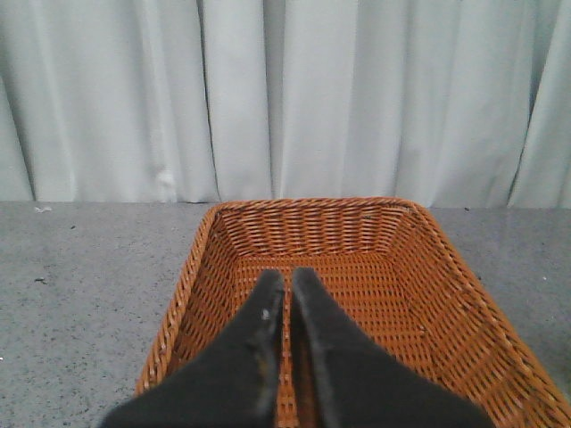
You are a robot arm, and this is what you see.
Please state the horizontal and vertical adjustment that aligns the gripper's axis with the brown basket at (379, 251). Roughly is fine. right: 11 cm / down: 17 cm
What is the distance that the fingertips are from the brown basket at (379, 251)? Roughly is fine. 41 cm
